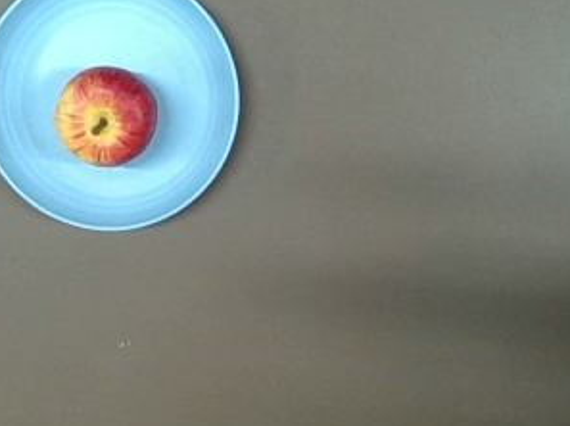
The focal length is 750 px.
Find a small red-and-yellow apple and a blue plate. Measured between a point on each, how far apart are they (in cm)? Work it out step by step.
Small red-and-yellow apple: at (104, 110), depth ≈ 52.1 cm
Blue plate: at (121, 16), depth ≈ 56.7 cm
Gap across the image ≈ 7.8 cm
Depth gap = 56.7 - 52.1 = 4.6 cm
Straight-line distance = √(gap across the image² + depth gap²) = √(7.8² + 4.6²) = 9.1 cm
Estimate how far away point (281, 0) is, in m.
0.574
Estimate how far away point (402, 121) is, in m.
0.590
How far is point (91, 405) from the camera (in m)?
0.630
